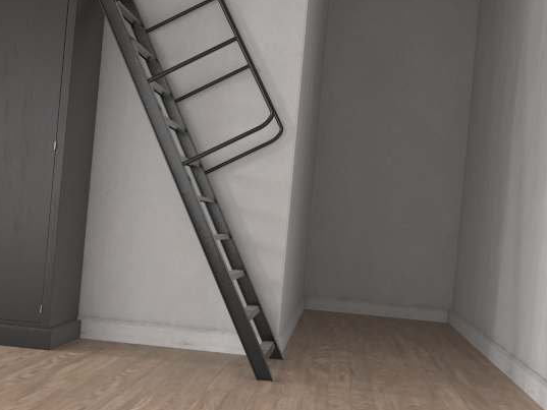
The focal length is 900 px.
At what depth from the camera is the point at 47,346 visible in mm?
5196

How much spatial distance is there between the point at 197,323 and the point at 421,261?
3974 mm

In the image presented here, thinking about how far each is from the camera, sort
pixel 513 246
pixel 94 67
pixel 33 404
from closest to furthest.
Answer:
pixel 33 404, pixel 94 67, pixel 513 246

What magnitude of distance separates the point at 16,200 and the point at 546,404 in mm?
3162

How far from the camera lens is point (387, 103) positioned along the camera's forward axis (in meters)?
9.28

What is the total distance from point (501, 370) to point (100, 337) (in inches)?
105

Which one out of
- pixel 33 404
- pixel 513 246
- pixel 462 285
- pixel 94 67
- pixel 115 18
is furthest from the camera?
pixel 462 285

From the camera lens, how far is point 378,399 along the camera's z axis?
4.61 metres

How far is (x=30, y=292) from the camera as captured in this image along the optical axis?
5.24m

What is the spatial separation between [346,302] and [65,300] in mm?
4247

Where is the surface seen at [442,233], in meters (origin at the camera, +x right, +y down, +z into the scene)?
(1.71, 0.29, 9.20)

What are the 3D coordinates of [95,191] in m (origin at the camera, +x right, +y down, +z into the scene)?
(-1.16, -0.09, 5.85)

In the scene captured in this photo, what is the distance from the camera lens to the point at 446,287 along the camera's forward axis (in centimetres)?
918

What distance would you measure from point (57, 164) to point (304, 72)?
1.76 m

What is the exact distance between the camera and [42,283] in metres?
5.24

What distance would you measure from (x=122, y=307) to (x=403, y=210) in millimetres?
4170

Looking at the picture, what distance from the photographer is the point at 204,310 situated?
577 centimetres

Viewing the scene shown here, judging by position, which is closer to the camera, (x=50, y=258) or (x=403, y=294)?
(x=50, y=258)

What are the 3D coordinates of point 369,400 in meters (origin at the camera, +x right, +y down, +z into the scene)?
(0.48, 0.99, 4.56)

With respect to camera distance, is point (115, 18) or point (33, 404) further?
point (115, 18)

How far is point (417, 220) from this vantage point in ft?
30.2

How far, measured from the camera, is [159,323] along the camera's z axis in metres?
5.79
